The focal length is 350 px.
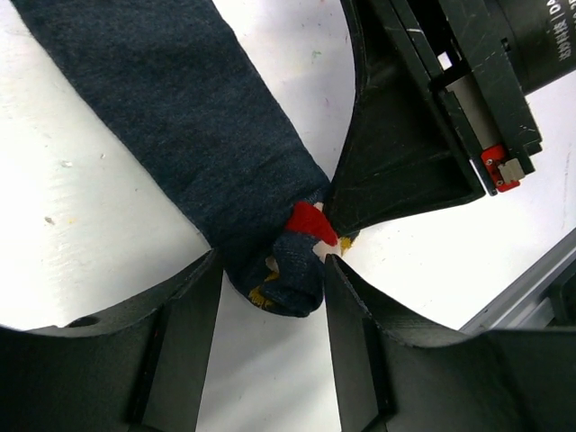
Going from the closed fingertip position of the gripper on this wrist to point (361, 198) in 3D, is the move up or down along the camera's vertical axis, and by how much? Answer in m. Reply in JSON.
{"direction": "up", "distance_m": 0.027}

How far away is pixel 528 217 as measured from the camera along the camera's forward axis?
32.5 cm

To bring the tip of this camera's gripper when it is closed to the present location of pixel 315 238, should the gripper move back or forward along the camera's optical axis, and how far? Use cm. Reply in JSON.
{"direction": "forward", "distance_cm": 2.3}

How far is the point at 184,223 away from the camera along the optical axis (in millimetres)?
170

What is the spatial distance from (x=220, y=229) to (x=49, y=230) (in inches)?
2.79

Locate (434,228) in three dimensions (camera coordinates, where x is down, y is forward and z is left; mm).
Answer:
(7, 258, -108)

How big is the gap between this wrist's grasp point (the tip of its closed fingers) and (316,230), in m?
0.035

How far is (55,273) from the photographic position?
0.143 meters

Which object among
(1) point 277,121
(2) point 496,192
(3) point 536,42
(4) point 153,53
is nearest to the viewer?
(3) point 536,42

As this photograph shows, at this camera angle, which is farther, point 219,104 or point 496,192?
point 219,104

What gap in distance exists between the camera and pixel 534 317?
31.2cm

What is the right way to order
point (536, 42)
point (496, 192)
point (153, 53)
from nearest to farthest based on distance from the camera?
point (536, 42) < point (496, 192) < point (153, 53)

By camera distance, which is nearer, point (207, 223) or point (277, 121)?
point (207, 223)

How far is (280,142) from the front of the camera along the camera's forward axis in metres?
0.192

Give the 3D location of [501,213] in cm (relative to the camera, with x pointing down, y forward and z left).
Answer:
(-0.4, 30.3, -18.7)

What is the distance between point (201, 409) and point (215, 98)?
0.502 feet

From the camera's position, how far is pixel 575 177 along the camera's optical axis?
14.99 inches

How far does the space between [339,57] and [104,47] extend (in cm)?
13.9

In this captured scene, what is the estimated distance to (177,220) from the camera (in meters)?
0.169

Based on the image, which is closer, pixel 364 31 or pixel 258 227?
pixel 364 31

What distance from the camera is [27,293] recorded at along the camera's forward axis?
0.137 meters

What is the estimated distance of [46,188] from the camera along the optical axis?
0.470 ft

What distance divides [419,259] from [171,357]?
205 millimetres

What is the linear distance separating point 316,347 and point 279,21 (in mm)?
191

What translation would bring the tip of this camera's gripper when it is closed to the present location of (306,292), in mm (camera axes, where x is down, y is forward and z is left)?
(16, 12, -15)

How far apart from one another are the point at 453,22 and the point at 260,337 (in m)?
0.159

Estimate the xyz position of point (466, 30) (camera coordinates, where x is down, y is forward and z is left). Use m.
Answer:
(-0.058, 0.108, -0.056)
